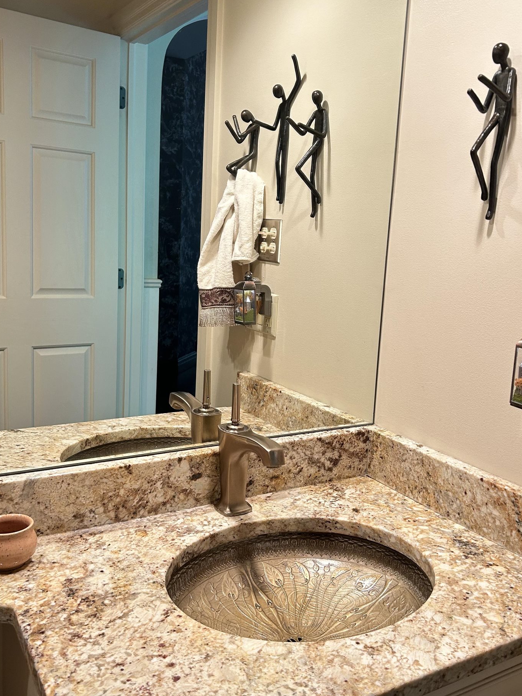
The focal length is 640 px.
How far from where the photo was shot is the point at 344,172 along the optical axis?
1.46 metres

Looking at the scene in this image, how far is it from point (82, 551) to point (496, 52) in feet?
3.67

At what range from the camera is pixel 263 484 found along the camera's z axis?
1334mm

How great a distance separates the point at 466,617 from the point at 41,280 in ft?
2.78

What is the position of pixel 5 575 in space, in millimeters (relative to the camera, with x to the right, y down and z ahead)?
(-386, 344, 971)

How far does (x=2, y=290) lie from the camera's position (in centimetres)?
104

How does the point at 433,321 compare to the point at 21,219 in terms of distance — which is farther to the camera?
the point at 433,321

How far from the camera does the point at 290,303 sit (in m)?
1.46

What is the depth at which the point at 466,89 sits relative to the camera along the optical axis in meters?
1.23

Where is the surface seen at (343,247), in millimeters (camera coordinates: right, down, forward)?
(193, -234, 1481)

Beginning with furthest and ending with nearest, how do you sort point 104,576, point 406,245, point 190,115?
point 406,245 > point 190,115 > point 104,576

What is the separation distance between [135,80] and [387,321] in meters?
0.75

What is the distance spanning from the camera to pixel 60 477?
3.62 feet

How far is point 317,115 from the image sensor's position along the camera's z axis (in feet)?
4.69

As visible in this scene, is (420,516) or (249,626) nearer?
(249,626)

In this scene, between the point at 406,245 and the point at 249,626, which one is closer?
the point at 249,626

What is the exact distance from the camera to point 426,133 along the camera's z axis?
134cm

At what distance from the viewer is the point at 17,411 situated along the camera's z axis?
1.09m

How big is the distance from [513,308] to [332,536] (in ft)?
1.80

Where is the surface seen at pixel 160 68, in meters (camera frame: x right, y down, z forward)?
(-0.18, -0.50, 1.14)

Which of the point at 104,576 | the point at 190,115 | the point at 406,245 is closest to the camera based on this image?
the point at 104,576

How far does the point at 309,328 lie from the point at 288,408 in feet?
0.64

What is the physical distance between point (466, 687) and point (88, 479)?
2.24 feet
